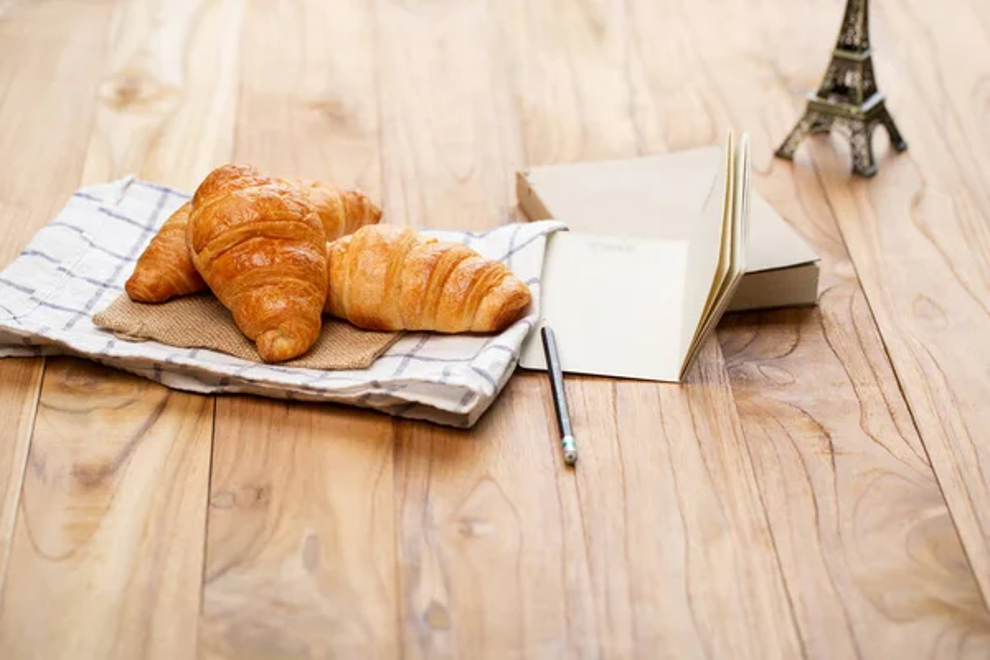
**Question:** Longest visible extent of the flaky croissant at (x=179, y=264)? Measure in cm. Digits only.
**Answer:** 17

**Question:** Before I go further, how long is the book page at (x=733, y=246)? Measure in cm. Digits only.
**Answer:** 16

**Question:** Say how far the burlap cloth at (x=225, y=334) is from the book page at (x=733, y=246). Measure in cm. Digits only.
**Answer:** 34

